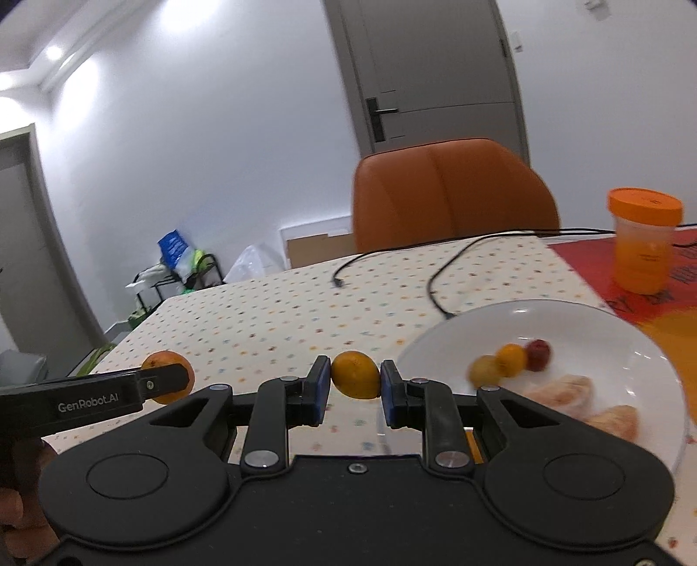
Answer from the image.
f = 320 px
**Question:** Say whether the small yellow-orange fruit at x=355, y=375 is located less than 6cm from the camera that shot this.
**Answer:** no

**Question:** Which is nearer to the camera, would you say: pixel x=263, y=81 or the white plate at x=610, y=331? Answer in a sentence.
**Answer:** From the camera's viewpoint, the closer of pixel x=263, y=81 and the white plate at x=610, y=331 is the white plate at x=610, y=331.

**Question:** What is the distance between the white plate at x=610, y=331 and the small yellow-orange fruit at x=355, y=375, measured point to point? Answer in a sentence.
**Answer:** A string stretched from the white plate at x=610, y=331 to the small yellow-orange fruit at x=355, y=375 would measure 20.4cm.

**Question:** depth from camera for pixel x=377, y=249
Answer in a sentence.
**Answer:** Pixel x=377, y=249 lies at roughly 52.1cm from the camera.

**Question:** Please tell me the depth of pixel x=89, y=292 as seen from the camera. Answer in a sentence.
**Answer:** The range from the camera to pixel x=89, y=292 is 206.5cm.

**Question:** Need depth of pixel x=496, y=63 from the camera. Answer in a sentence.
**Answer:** The camera sees pixel x=496, y=63 at a depth of 123.7cm.

